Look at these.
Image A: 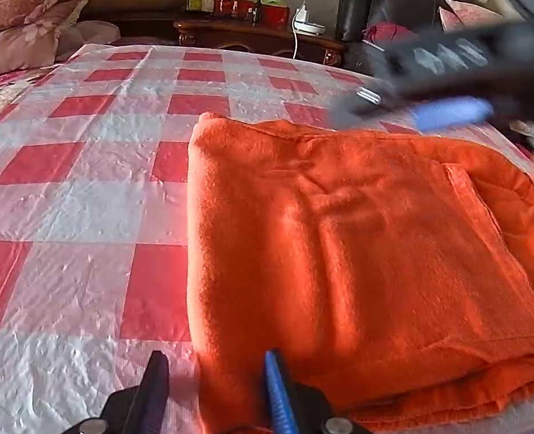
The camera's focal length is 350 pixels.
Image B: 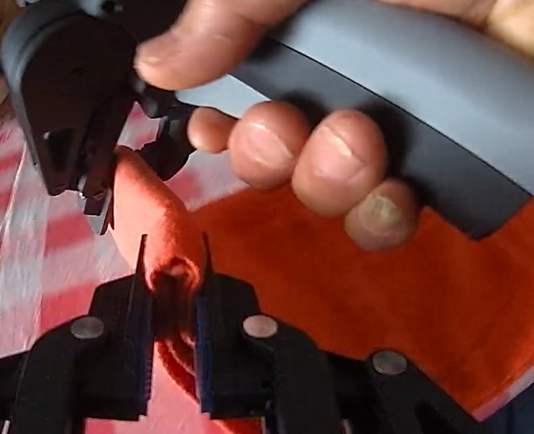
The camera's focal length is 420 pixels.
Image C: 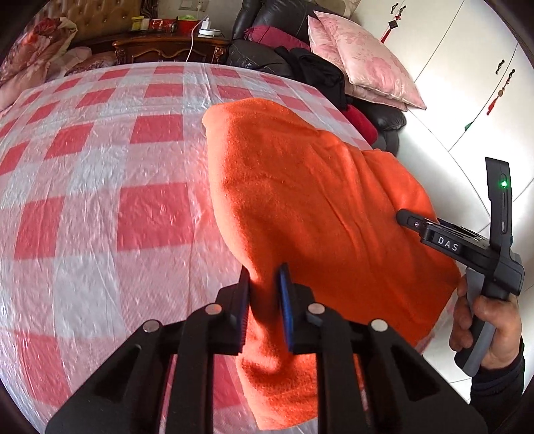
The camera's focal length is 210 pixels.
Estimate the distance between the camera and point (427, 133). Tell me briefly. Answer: The camera's distance to point (427, 133) comes out to 73cm.
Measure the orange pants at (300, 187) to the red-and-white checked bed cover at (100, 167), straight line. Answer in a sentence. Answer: Measured in 3D, the distance from the orange pants at (300, 187) to the red-and-white checked bed cover at (100, 167) is 19cm.
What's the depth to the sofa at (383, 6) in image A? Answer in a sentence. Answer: The depth of the sofa at (383, 6) in image A is 112cm.
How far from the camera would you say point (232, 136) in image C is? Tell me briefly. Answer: Point (232, 136) in image C sits 15cm from the camera.
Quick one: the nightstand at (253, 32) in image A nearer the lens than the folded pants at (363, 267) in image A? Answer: Nope
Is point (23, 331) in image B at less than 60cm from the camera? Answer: Yep
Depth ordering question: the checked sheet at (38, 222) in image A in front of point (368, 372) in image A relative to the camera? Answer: Nope
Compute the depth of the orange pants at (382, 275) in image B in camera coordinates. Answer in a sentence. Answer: The orange pants at (382, 275) in image B lies at roughly 29cm from the camera.
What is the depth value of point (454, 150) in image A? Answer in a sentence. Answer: The z-distance from the camera to point (454, 150) in image A is 30cm.
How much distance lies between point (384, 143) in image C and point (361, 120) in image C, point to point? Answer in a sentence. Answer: distance from point (384, 143) in image C to point (361, 120) in image C is roughly 30cm
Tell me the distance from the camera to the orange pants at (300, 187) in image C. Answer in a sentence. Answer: The depth of the orange pants at (300, 187) in image C is 16cm.
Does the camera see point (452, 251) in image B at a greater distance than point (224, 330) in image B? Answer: Yep
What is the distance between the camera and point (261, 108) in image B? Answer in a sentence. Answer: Along the camera's viewing axis, point (261, 108) in image B is 11cm out.
